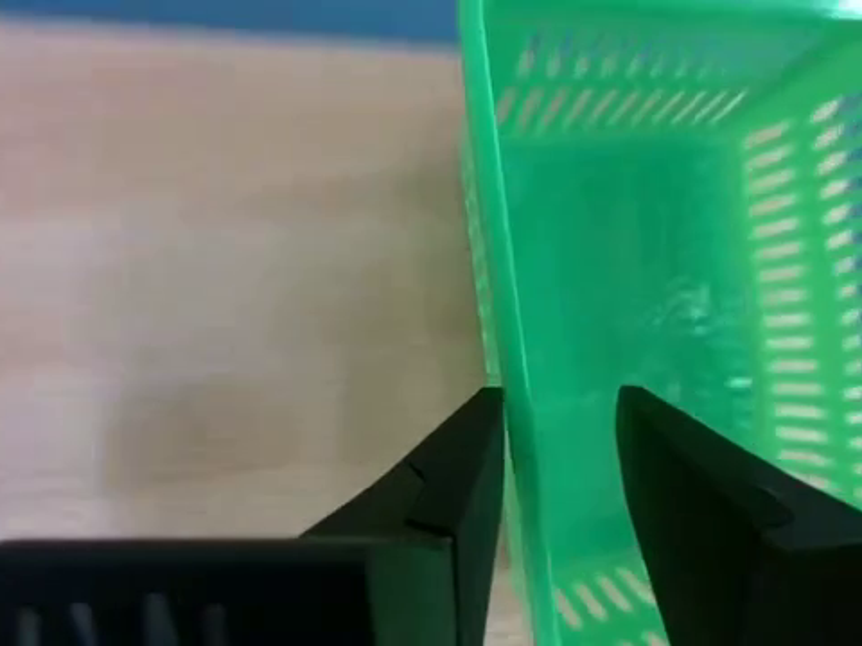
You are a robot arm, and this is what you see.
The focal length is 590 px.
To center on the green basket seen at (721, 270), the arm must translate right.
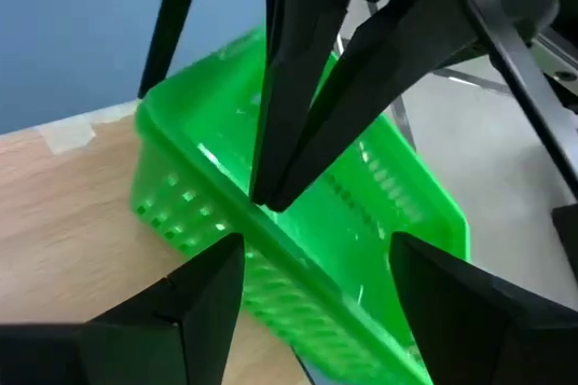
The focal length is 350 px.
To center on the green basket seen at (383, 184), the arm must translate right.
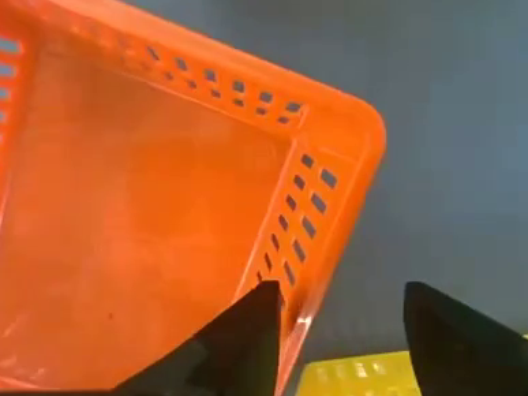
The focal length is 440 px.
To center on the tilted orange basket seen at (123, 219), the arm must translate left.
